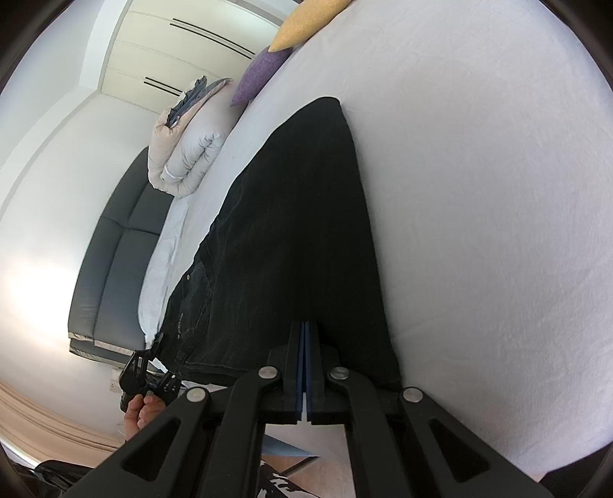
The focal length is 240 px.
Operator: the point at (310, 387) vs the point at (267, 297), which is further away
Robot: Probably the point at (267, 297).
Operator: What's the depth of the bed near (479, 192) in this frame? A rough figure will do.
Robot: About 73 millimetres.
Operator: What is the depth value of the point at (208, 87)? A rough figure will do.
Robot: Estimated at 945 millimetres.
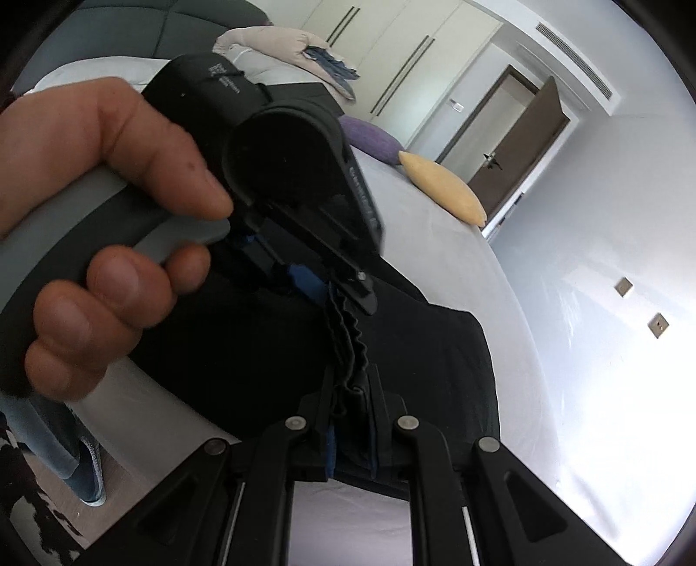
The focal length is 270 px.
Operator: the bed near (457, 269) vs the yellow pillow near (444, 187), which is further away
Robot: Probably the yellow pillow.
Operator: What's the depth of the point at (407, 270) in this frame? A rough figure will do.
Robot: About 411 millimetres.
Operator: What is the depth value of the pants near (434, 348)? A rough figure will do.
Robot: Estimated at 255 millimetres.
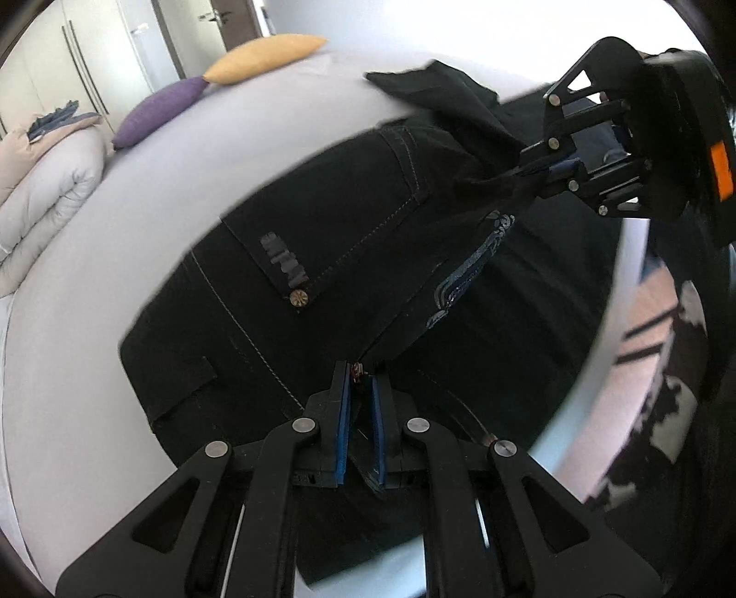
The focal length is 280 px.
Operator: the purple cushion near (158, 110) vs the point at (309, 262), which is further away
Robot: Probably the purple cushion near (158, 110).
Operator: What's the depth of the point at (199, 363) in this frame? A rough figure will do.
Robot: About 164 millimetres.
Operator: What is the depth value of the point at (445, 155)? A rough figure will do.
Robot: Estimated at 196 millimetres.
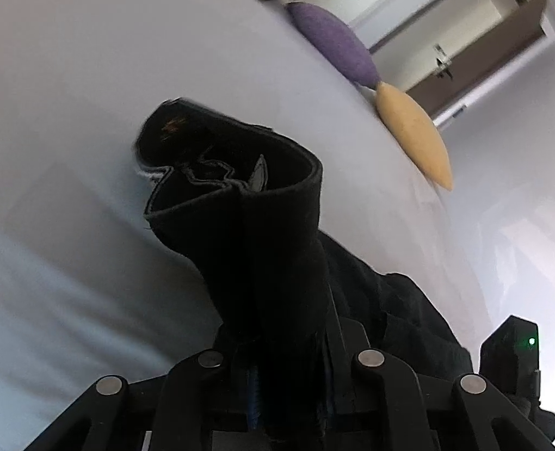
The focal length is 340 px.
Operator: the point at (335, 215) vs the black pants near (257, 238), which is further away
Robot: Probably the point at (335, 215).
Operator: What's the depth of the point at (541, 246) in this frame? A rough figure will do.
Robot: About 1387 millimetres.
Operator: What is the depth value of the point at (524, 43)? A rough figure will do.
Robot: Estimated at 1994 millimetres.
